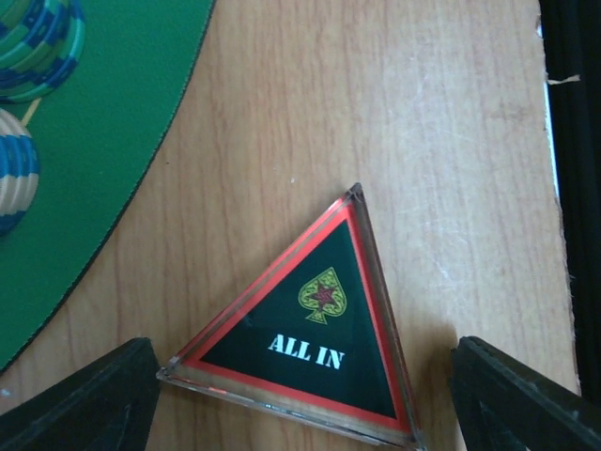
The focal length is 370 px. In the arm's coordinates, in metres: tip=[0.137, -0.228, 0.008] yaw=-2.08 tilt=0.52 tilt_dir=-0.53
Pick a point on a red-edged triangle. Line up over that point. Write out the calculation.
Red-edged triangle: pixel (305, 347)
Going straight down, the gripper lands at: (302, 361)
Offset right in the picture ≈ 0.000 m
Offset up in the picture ≈ 0.004 m
Picture right, in the arm's axes = (cos(yaw), sin(yaw)) = (cos(-2.08), sin(-2.08)) = (-0.487, -0.873)
Picture up, in the arm's axes = (-sin(yaw), cos(yaw)) = (0.873, -0.487)
Move = offset right × picture right + offset up × picture up = 0.000 × (-0.487, -0.873) + 0.004 × (0.873, -0.487) = (0.003, -0.002) m
New position = tip + move = (0.137, -0.228) + (0.003, -0.002) = (0.140, -0.230) m
Distance to move = √(0.003² + (-0.002)²) = 0.004 m
Already lined up (within 0.02 m)? 0.004 < 0.02, so yes
